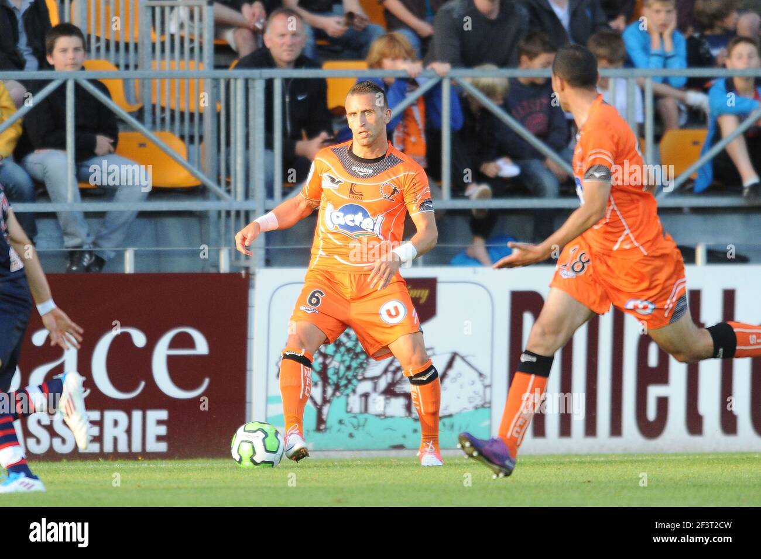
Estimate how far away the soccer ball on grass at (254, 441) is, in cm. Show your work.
Edges: (230, 444), (284, 444)
Physical span ≈ 30.5 cm
Apparent span = 284 − 230 = 54 px
Focal length ≈ 1330 px
Depth = focal length × physical span ÷ apparent span = 1330 × 30.5 ÷ 54 = 751.2 cm
